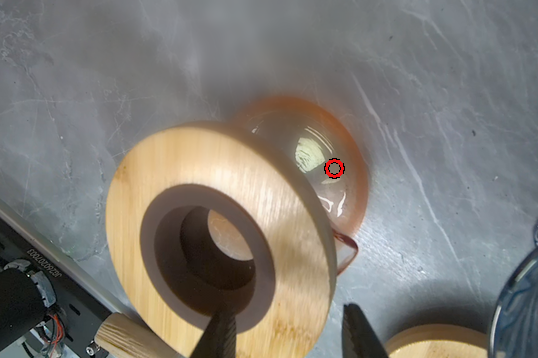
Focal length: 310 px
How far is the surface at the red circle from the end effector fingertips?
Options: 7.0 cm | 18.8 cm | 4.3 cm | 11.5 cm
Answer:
11.5 cm
